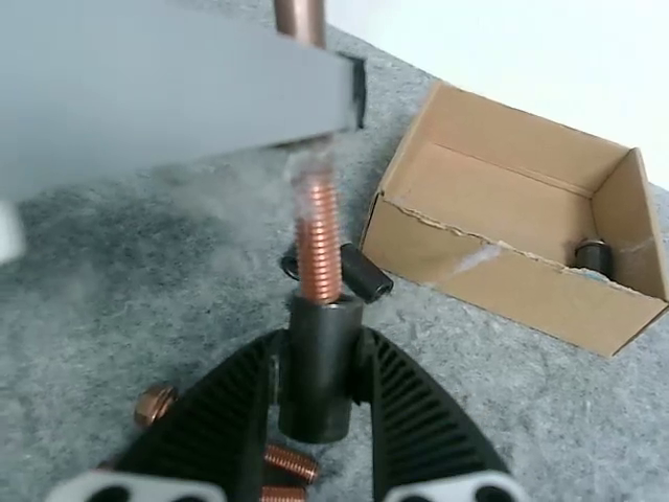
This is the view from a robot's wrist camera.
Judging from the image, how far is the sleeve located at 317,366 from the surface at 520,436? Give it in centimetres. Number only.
14.3
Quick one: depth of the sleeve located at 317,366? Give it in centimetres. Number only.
11.6
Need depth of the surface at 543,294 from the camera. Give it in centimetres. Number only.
24.2
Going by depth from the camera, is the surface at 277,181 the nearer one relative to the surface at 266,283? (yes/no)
No.
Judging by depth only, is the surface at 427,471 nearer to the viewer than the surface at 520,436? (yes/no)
Yes.
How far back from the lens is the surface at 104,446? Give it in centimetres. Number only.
18.2
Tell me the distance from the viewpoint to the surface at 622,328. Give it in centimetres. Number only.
24.2
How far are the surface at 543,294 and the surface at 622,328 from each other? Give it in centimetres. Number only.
4.4
